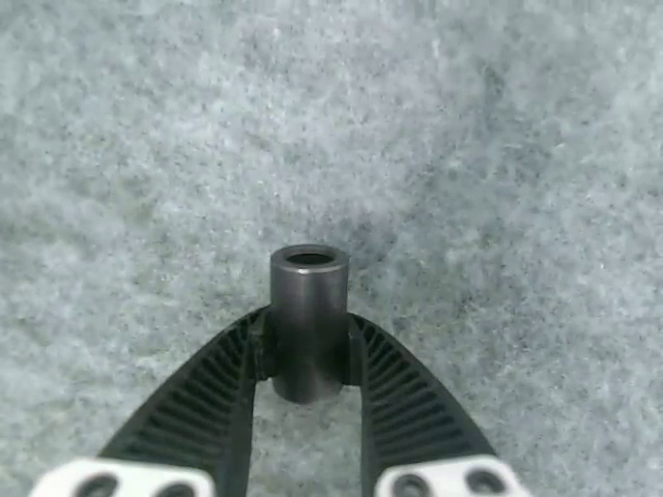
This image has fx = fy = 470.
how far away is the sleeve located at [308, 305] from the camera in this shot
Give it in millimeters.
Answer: 110 millimeters
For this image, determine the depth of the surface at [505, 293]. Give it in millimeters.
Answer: 147 millimeters
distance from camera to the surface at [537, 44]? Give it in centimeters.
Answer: 15.2 centimeters
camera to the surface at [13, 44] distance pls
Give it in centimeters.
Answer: 12.6 centimeters
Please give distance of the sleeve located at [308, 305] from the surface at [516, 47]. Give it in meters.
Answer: 0.109 meters
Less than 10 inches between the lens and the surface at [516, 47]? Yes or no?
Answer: Yes
